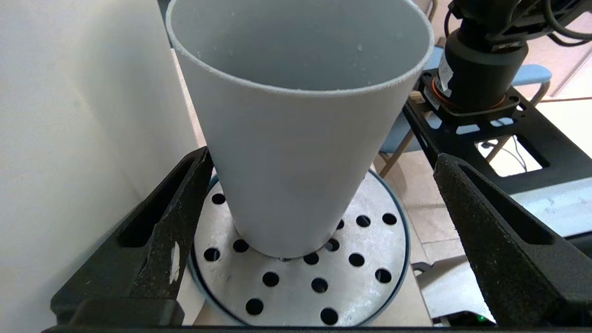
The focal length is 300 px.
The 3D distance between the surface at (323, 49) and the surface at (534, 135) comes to 35.8 cm.
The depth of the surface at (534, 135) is 35.7 cm.
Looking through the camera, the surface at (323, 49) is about 12.7 cm away.
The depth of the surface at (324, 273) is 16.1 cm.
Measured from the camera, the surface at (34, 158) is 6.2 cm away.
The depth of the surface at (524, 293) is 7.7 cm.
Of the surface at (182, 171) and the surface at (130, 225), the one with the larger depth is the surface at (182, 171).
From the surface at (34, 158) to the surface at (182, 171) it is 5.4 cm.
